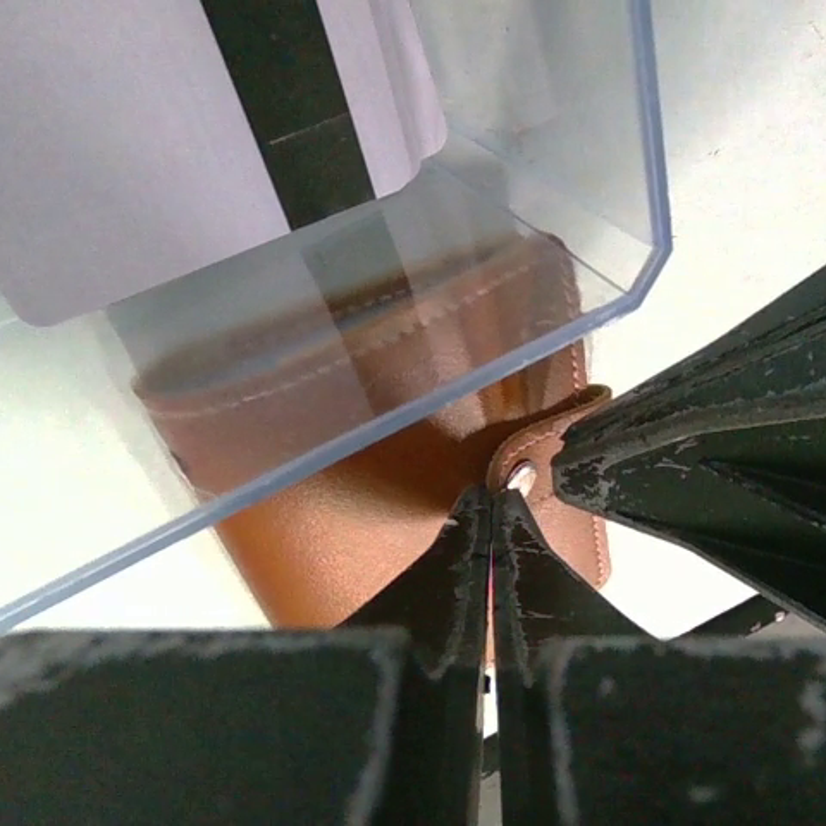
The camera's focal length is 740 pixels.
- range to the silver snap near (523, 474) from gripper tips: 0.9 centimetres
